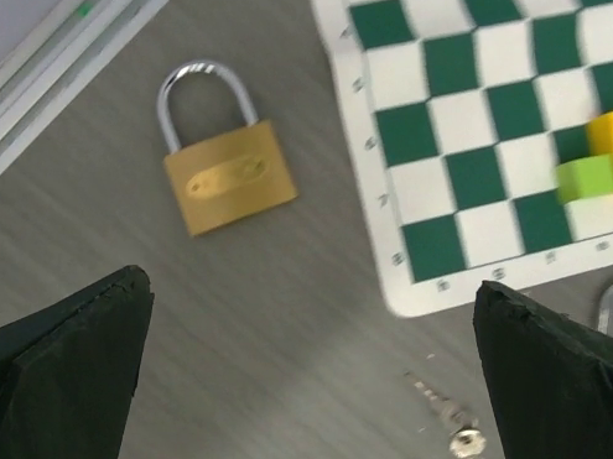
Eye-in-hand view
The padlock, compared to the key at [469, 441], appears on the left side in the image.
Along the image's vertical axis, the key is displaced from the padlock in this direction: down.
